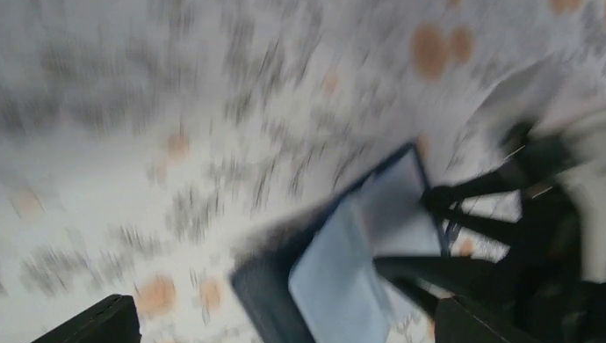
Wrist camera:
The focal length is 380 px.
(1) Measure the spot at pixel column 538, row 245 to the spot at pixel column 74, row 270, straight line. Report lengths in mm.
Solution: 194 millimetres.
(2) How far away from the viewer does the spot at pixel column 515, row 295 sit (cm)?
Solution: 15.7 centimetres.
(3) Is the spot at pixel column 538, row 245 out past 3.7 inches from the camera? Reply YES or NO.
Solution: YES.
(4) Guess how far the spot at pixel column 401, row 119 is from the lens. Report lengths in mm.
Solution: 262 millimetres.
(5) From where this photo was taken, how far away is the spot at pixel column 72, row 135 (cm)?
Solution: 14.6 centimetres.
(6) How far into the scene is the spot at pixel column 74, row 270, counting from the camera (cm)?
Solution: 14.9 centimetres.
